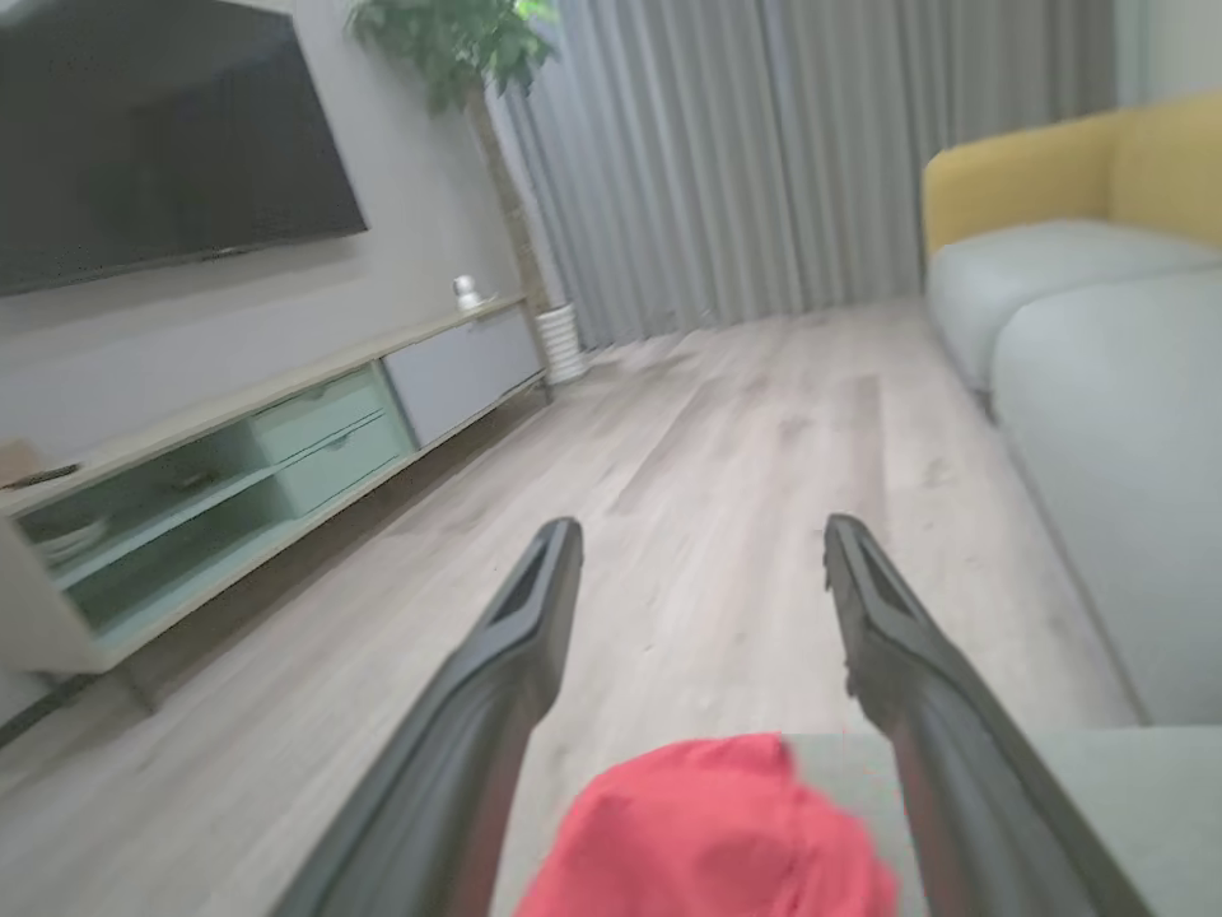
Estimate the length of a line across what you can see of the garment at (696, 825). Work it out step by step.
Real size ~ 13.9 cm
Opposite edges: (561, 825), (862, 825)
Size in pixels = 862 - 561 = 301 px
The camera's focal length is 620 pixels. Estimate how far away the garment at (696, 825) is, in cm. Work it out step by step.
Distance = focal length * real size / size in pixels = 620 * 13.9 / 301 = 28.6 cm
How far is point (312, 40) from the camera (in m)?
2.175
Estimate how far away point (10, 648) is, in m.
1.183
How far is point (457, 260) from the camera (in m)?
2.862
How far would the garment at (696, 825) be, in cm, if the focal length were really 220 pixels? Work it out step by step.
Distance = focal length * real size / size in pixels = 220 * 13.9 / 301 = 10.2 cm
